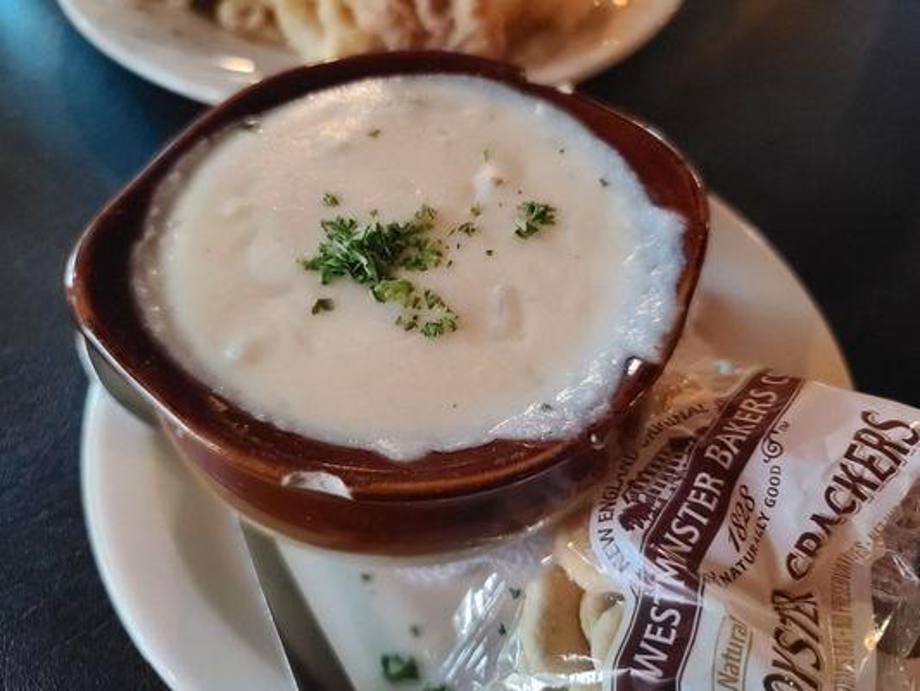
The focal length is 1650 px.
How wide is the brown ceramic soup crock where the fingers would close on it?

0.113 m

